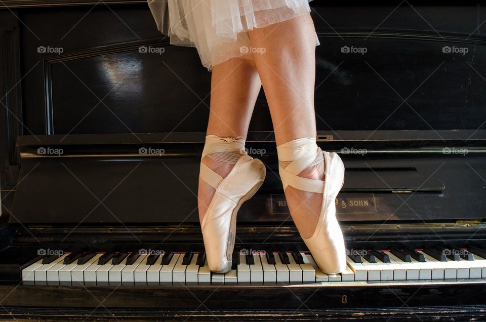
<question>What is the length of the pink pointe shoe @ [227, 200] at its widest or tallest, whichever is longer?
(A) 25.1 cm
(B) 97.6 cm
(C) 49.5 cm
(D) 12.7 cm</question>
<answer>(A) 25.1 cm</answer>
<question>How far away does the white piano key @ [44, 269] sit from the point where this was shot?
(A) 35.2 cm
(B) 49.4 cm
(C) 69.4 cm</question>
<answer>(C) 69.4 cm</answer>
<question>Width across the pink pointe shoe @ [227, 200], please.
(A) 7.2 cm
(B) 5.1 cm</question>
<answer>(A) 7.2 cm</answer>
